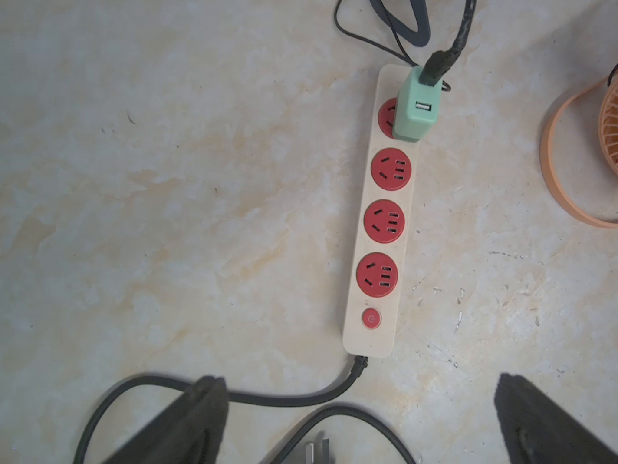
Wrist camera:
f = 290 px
<question>Quick one: in the hand's frame, is the green adapter @ (415, 113) up or down from the tool line, and how far? In mm, please. Reply in plain English.</question>
<answer>To bring the jaws onto the green adapter @ (415, 113) vertically in the wrist view, the gripper should travel 55 mm up.</answer>
<question>What's the approach distance from the fingertips to the cream-white power strip @ (380, 232)? In mm, please. Reply in plain English.</question>
<answer>Ignoring sideways offset, the cream-white power strip @ (380, 232) is ahead of the fingertips along the tool axis by 161 mm.</answer>
<question>what's the forward distance to the green adapter @ (415, 113) from the fingertips along the tool axis
In mm, please. Reply in plain English.</question>
<answer>Ignoring sideways offset, the green adapter @ (415, 113) is ahead of the fingertips along the tool axis by 164 mm.</answer>
<question>Gripper needs to go left or right to reach the green adapter @ (415, 113)? Reply in plain English.</question>
<answer>Relative to the gripper, the green adapter @ (415, 113) is on the right.</answer>
<question>Give the horizontal offset in the image from the fingertips to the cream-white power strip @ (380, 232). In mm, please. Reply in plain English.</question>
<answer>The side-to-side move that centers the gripper on the cream-white power strip @ (380, 232) is 25 mm right.</answer>
